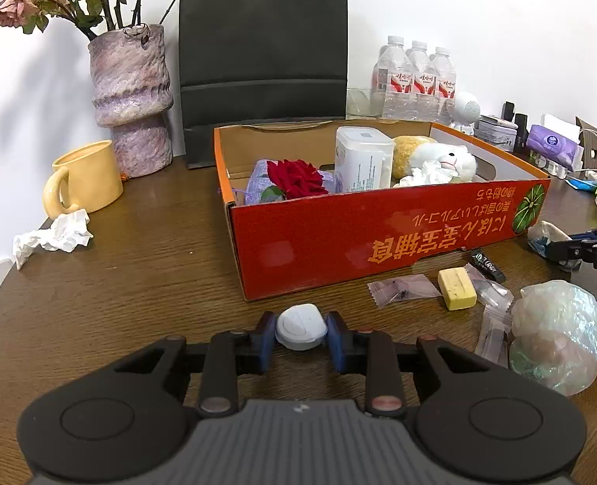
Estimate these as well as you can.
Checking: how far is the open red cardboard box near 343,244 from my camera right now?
That's 18.5 centimetres.

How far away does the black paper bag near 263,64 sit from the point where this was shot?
Somewhere near 37.6 centimetres.

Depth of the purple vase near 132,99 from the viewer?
Close to 33.7 centimetres.

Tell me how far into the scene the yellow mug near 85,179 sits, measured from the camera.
Looks like 29.4 centimetres.

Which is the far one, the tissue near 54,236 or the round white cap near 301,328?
I think the tissue.

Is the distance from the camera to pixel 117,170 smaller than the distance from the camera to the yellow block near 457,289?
No.

